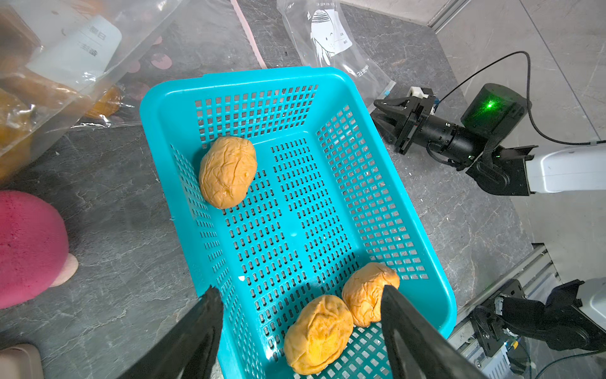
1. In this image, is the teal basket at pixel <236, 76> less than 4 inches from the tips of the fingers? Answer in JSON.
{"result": false}
